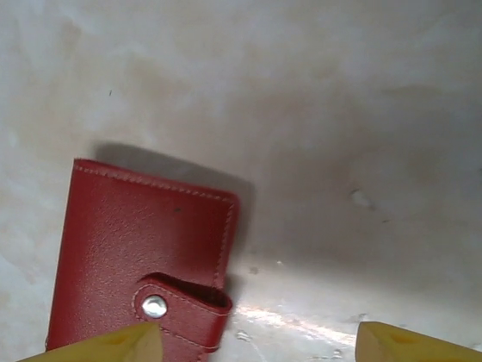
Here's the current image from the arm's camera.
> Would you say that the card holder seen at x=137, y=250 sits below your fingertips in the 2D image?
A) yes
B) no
B
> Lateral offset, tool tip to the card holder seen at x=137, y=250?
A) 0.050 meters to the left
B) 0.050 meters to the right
A
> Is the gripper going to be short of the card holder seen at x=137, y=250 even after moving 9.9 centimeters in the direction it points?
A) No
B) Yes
A
